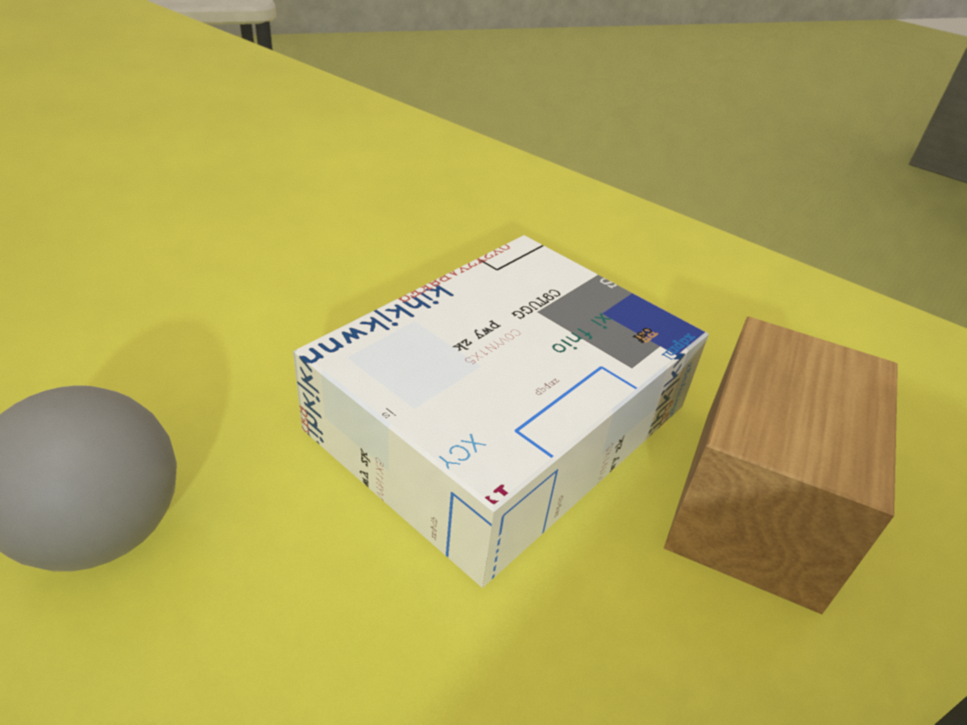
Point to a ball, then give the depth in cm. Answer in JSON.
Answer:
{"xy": [80, 478], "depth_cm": 13.9}

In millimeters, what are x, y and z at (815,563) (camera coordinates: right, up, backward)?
(74, -45, -159)

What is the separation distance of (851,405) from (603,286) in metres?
0.07

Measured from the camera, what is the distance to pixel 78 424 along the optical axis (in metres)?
0.14

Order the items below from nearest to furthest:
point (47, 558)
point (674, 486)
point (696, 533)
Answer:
point (47, 558)
point (696, 533)
point (674, 486)

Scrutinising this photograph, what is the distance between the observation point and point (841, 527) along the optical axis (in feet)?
0.49

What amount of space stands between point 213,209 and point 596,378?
18.5 cm

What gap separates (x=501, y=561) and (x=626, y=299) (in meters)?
0.09

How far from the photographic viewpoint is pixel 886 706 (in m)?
0.15

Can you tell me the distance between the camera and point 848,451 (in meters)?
0.16

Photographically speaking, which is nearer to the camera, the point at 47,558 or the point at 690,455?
the point at 47,558

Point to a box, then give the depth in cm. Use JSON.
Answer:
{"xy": [495, 396], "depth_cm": 17.2}

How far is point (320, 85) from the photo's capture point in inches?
15.63

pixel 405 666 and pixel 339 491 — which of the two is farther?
pixel 339 491

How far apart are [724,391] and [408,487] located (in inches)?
3.06

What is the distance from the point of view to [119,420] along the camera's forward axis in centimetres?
14.9

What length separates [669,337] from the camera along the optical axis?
0.20m

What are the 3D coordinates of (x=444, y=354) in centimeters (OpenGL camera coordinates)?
(-1.0, 0.2, -18.3)

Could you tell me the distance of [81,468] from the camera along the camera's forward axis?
140mm
